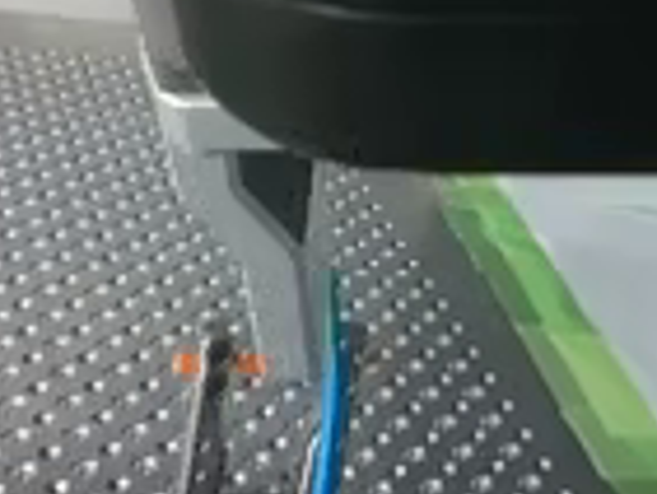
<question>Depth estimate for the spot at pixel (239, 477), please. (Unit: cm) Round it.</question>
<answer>About 50cm from the camera.</answer>
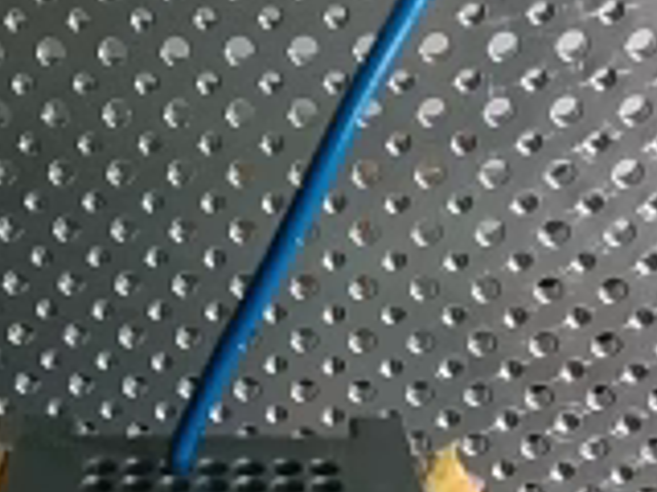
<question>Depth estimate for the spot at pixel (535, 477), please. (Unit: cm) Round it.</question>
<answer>About 45cm from the camera.</answer>
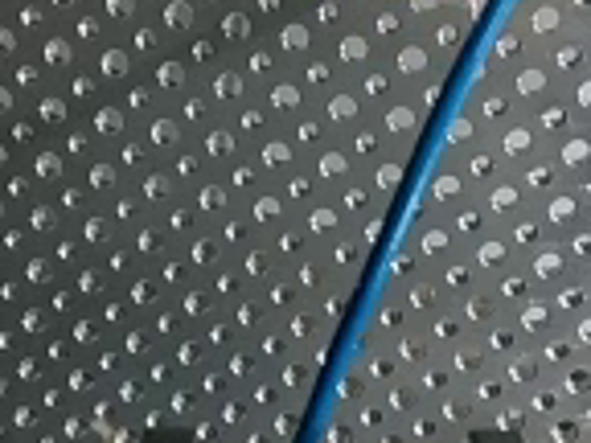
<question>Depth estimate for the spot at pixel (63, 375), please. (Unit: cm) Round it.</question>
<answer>About 46cm from the camera.</answer>
